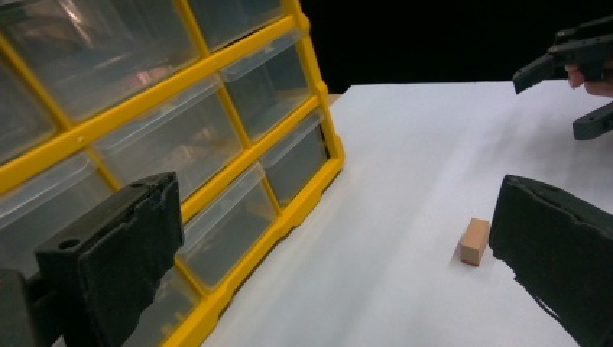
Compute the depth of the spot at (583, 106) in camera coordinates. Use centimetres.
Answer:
about 40.9 cm
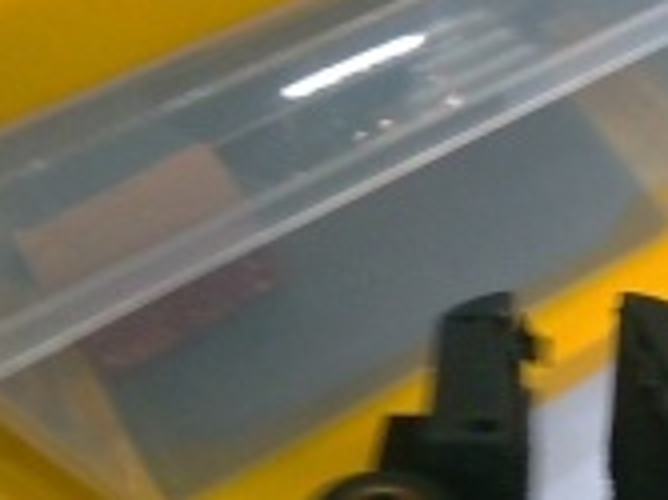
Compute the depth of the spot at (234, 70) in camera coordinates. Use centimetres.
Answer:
about 7.5 cm
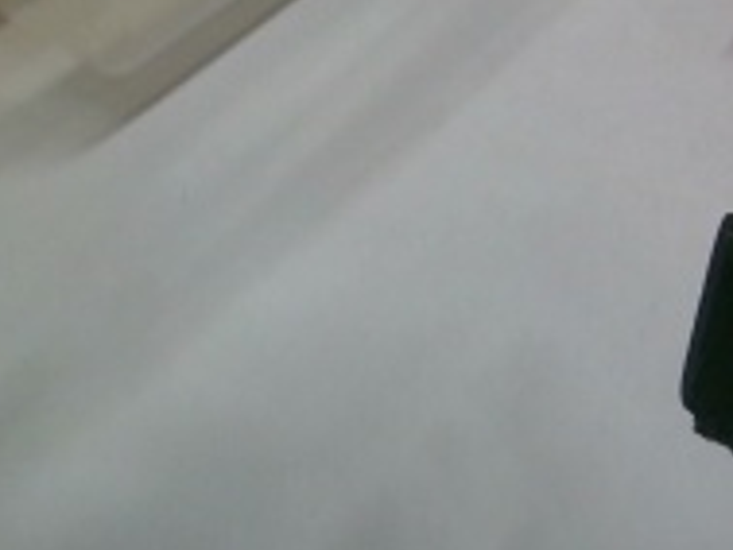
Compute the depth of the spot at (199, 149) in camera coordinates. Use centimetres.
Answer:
about 21.4 cm
